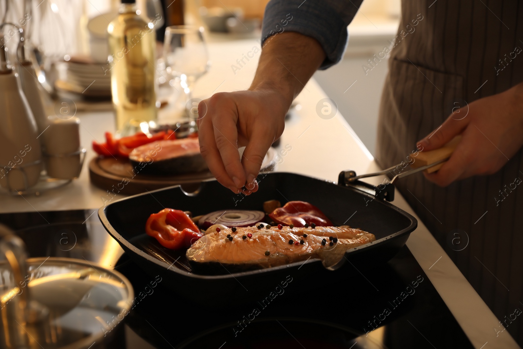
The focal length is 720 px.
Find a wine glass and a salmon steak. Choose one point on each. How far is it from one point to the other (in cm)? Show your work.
Wine glass: at (185, 56), depth ≈ 122.3 cm
Salmon steak: at (273, 246), depth ≈ 71.2 cm
Gap across the image ≈ 30.4 cm
Depth gap = 122.3 - 71.2 = 51.1 cm
Straight-line distance = √(gap across the image² + depth gap²) = √(30.4² + 51.1²) = 59.5 cm
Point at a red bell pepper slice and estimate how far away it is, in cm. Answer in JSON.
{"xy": [299, 215], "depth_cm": 80.5}
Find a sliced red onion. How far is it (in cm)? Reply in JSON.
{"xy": [231, 218], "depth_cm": 81.3}
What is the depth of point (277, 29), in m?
0.89
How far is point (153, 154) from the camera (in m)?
0.96
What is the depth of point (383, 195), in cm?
79.0
